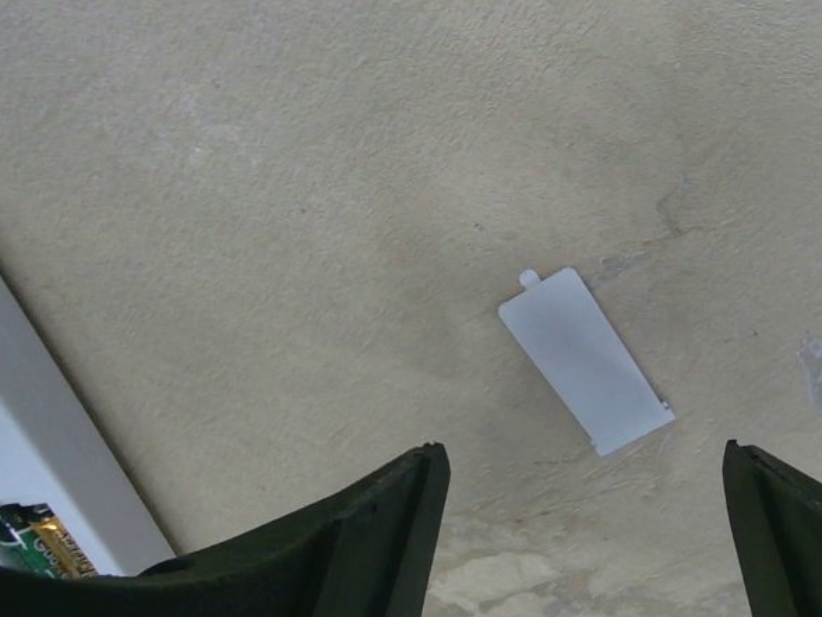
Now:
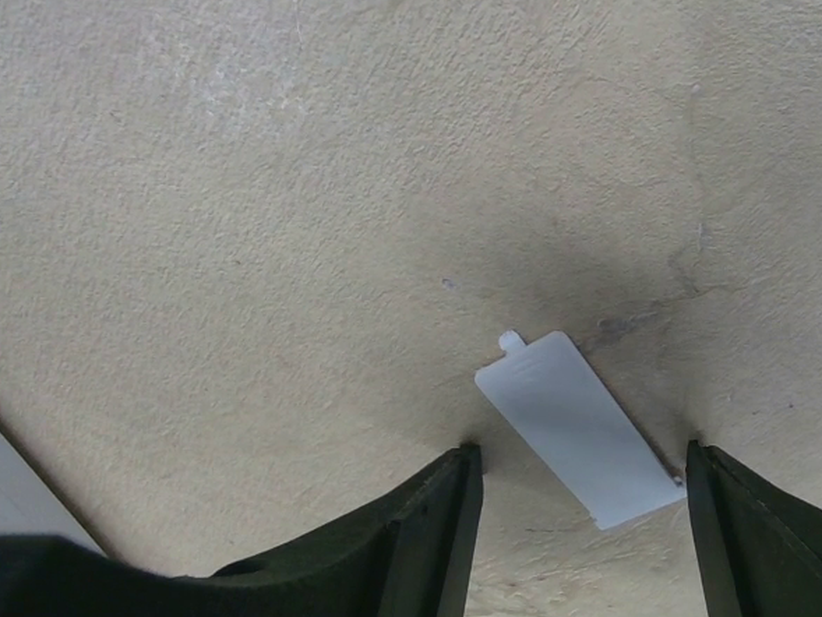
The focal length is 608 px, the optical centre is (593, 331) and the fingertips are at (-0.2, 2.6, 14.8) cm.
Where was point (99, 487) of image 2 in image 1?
[145, 434]
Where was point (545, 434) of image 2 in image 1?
[557, 364]
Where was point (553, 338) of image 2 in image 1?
[564, 274]
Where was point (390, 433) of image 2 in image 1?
[419, 370]
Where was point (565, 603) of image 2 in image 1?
[566, 538]
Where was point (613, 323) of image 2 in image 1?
[612, 260]
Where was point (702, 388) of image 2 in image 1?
[684, 319]
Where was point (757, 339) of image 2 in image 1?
[727, 274]
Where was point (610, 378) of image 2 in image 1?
[610, 311]
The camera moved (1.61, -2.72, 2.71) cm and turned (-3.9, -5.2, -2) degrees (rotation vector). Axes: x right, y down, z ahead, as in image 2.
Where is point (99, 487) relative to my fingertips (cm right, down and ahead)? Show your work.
Match in image 1: (145, 434)
Lens distortion: small
Without the rotation = (145, 434) rotated by (3.9, 5.2, 2) degrees = (226, 373)
Disparity in x = 226 − 99 = 127 px
Pixels from centre = 226 − 593 = -367 px
Depth = (focal length × move right − pixels from centre × move ahead) ÷ disparity = (608 × 1.61 − (-367) × 2.71) ÷ 127 = (978.88 − (-994.57)) ÷ 127 = 1973.45 ÷ 127 = 15.5 cm
Right of the camera ≈ -12.8 cm
Down from the camera ≈ 4.1 cm
Offset = (right, down, depth) − fingertips = (-12.8, 4.1, 15.5) − (-0.2, 2.6, 14.8) = (-12.6, 1.5, 0.7) cm
Would the fingertips close on that exact spot? no
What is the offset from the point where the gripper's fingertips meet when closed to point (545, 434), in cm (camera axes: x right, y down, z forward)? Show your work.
Match in image 1: (557, 364)
Lens distortion: small
Without the rotation = (557, 364) rotated by (3.9, 5.2, 2) degrees = (612, 322)
Disparity in y = 322 − 434 = -112 px
Pixels from centre = 322 − 331 = -9 px
Depth = (focal length × move down − pixels from centre × move ahead) ÷ disparity = (608 × (-2.72) − (-9) × 2.71) ÷ (-112) = (-1653.76 − (-24.39)) ÷ (-112) = -1629.37 ÷ (-112) = 14.5 cm
Right of the camera = (x − centre x) × depth ÷ focal length = (545 − 593) × 14.5 ÷ 608 = -1.1 cm
Down from the camera = (y − centre y) × depth ÷ focal length = (434 − 331) × 14.5 ÷ 608 = 2.5 cm
Offset = (right, down, depth) − fingertips = (-1.1, 2.5, 14.5) − (-0.2, 2.6, 14.8) = (-0.9, -0.1, -0.3) cm
Would the fingertips close on that exact spot? yes
